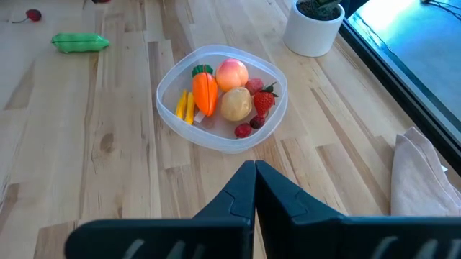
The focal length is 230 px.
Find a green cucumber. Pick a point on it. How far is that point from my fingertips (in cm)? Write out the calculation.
Where the fingertips would meet: pixel (255, 171), depth ≈ 10.9 cm
Green cucumber: pixel (81, 43), depth ≈ 41.8 cm
Ahead = object depth − fingertip depth = 41.8 − 10.9 = 30.9 cm
Right of the fingertips ≈ -28.4 cm
Down from the fingertips ≈ -17.7 cm
Straight-line distance = √(ahead² + right² + down²) = √(30.9² + (-28.4)² + (-17.7)²) = 45.5 cm
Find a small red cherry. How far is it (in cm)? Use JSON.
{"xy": [33, 15], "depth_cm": 47.2}
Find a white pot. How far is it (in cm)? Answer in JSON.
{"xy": [315, 25], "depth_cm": 44.0}
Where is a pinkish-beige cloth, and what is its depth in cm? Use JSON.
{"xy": [421, 173], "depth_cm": 32.3}
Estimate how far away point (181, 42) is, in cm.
47.2
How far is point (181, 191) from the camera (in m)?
0.297
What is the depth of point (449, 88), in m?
1.719
